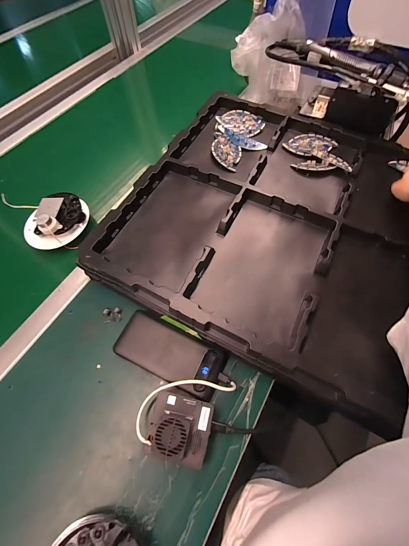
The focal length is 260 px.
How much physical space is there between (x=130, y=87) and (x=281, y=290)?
1009 millimetres

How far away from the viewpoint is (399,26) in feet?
1.49

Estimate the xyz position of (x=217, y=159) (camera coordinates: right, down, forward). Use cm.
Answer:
(2.6, -22.5, 49.9)

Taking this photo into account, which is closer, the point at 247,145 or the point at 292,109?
the point at 247,145

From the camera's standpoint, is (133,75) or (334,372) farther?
(133,75)

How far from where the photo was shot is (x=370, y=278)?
0.39 meters

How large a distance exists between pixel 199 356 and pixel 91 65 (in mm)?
1045

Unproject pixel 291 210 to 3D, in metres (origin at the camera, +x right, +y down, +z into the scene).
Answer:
(0.150, -0.107, 0.437)

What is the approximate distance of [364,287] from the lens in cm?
38.4

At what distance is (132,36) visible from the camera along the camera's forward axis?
811 millimetres

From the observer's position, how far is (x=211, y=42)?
0.87m

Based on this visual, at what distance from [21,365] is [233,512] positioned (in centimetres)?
39.8

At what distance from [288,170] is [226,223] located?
197 mm

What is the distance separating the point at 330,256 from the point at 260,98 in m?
0.47

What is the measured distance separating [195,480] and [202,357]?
0.471 feet

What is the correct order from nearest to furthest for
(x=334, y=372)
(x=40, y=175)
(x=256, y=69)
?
(x=334, y=372)
(x=256, y=69)
(x=40, y=175)

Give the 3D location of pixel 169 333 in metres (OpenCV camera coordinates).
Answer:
(-0.055, 0.092, 0.400)

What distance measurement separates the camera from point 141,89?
97.3cm

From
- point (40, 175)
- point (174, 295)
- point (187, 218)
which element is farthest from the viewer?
point (40, 175)

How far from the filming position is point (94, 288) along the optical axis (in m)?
0.45

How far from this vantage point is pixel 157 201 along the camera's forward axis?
0.47m

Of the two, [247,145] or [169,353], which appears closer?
[169,353]

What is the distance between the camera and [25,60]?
6.367ft
